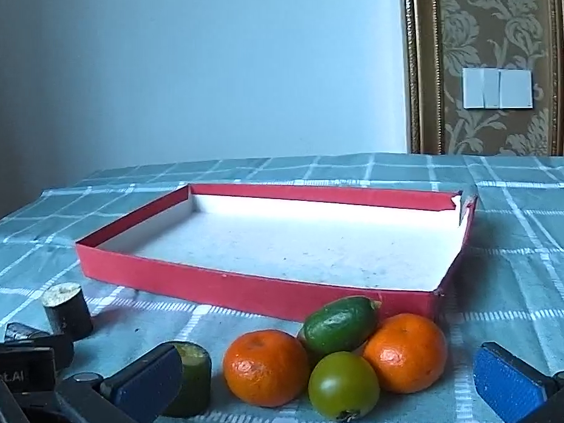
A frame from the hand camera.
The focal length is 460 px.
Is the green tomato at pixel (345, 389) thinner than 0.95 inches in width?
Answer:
Nope
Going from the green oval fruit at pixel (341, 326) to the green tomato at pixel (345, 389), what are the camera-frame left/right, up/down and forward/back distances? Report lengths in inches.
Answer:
Right: 0.0 inches; down: 1.1 inches; back: 0.9 inches
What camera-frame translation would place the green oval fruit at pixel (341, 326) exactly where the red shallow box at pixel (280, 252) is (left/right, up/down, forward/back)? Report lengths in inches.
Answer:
Left: 2.0 inches; up: 1.4 inches; forward: 6.9 inches
